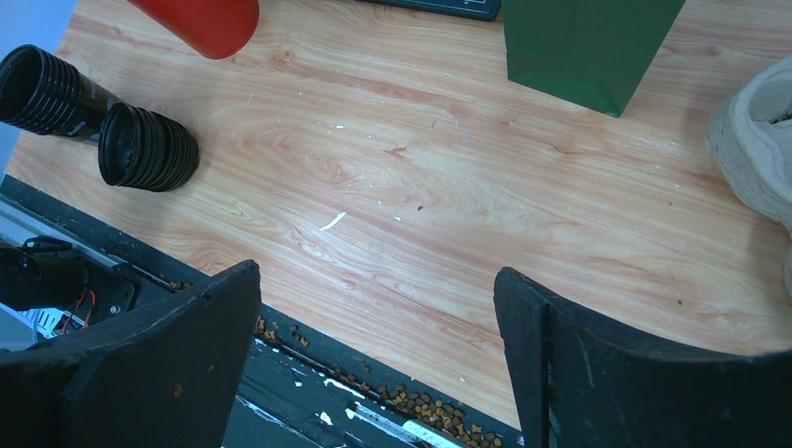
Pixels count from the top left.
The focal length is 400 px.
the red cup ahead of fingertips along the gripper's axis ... 15.3 inches
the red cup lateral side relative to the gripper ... left
